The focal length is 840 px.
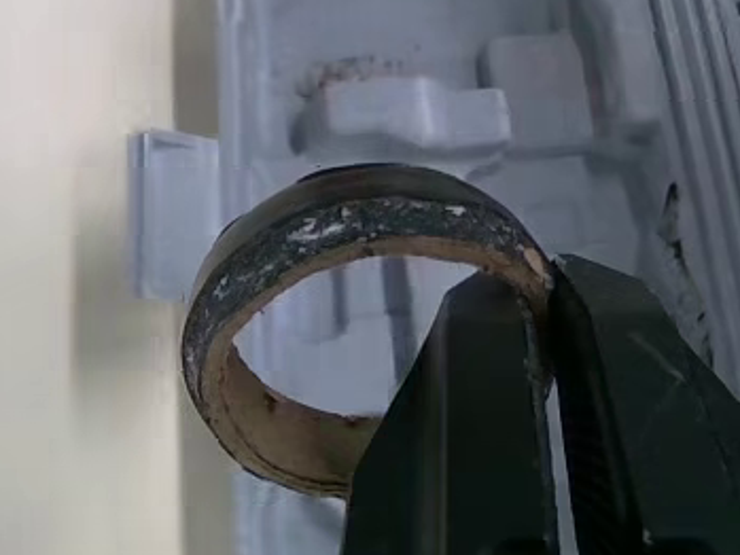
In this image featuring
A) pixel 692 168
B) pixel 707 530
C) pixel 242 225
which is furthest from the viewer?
pixel 692 168

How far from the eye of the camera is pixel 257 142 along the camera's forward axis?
0.212 m

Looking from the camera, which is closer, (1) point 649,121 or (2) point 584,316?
(2) point 584,316

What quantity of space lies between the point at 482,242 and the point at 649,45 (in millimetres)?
148

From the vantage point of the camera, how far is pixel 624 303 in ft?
0.253

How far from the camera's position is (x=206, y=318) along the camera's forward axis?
79 mm

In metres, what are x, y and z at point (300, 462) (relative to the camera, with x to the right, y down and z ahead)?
(-0.007, 0.019, 0.091)

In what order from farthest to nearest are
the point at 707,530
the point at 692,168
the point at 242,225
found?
the point at 692,168, the point at 242,225, the point at 707,530

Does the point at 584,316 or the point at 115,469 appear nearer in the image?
the point at 584,316

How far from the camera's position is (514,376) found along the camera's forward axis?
2.79 inches

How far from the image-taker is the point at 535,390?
70 mm

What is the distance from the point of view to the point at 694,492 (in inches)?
2.39

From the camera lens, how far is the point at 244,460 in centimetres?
9.1

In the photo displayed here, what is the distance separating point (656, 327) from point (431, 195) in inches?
0.95

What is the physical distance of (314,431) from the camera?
0.094 meters

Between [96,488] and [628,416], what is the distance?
0.591ft

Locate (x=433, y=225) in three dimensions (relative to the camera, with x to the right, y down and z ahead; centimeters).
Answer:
(0.6, -0.5, 7.9)

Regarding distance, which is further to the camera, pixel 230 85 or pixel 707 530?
pixel 230 85

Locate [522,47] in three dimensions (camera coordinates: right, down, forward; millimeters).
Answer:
(41, -62, 217)

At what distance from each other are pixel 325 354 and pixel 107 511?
68 mm

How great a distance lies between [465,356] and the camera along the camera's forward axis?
73 millimetres

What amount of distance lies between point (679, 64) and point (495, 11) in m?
0.055
